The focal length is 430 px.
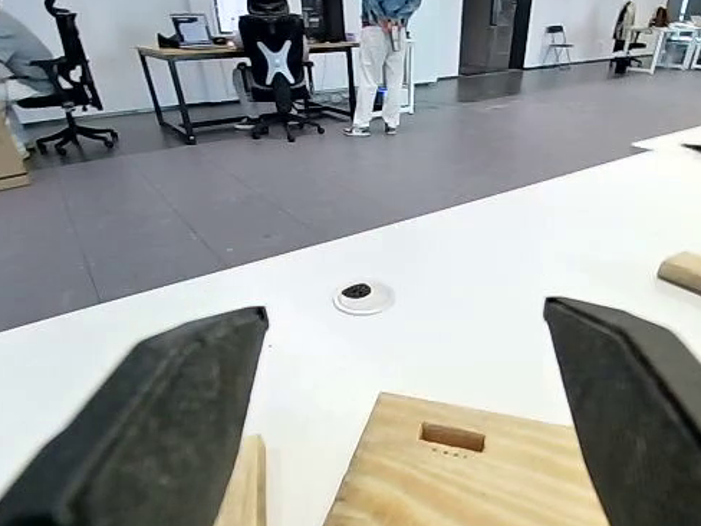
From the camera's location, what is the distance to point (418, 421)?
0.771ft

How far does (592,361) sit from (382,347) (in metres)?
0.30

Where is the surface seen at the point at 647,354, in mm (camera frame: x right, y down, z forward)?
(43, 13, 60)

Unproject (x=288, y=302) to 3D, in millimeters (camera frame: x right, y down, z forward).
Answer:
(-62, 40, 437)

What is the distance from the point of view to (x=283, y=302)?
43.8cm

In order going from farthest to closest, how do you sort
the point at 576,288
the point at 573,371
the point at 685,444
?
the point at 576,288 → the point at 573,371 → the point at 685,444

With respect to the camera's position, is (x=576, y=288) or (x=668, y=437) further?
(x=576, y=288)

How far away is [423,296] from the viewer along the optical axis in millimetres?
438

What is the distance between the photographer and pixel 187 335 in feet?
0.24

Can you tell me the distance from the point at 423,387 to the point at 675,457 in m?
0.28

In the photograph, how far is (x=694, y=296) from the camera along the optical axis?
0.41m

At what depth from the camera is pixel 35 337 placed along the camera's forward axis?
40.9 centimetres

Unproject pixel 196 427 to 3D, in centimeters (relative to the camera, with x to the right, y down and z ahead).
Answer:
(-2.4, 2.6, 6.9)

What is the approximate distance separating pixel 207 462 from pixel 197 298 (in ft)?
1.33

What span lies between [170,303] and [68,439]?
0.42 m

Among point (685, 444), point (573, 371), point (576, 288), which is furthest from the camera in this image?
point (576, 288)

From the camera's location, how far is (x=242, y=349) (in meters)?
0.09

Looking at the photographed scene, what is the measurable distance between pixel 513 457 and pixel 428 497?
5.0cm

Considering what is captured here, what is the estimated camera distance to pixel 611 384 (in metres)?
0.07

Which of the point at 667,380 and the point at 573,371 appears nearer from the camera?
the point at 667,380

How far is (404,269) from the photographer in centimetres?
48.7

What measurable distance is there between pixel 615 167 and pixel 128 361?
88.6 centimetres

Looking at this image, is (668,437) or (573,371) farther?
(573,371)
